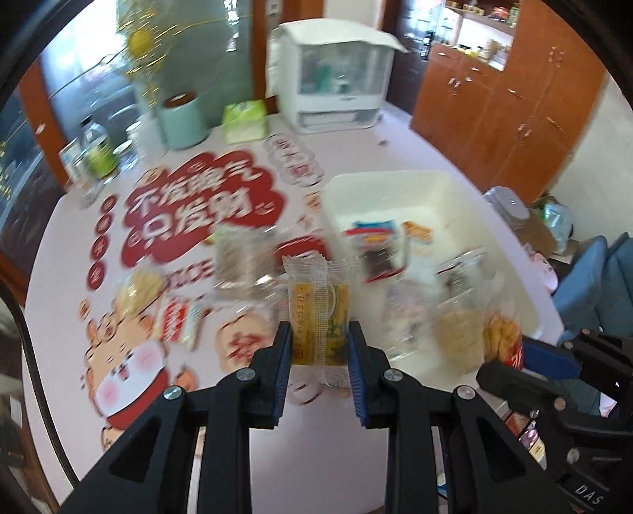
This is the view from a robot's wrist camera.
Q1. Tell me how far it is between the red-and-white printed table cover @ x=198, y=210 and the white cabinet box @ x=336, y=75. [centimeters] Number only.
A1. 43.6

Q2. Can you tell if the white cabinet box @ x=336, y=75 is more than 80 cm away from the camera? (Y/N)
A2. N

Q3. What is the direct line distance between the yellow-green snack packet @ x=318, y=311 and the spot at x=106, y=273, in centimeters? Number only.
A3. 42.8

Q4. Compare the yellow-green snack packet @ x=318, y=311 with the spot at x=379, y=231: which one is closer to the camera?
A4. yellow-green snack packet @ x=318, y=311

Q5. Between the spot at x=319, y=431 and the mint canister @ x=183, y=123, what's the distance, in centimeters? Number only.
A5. 66.1

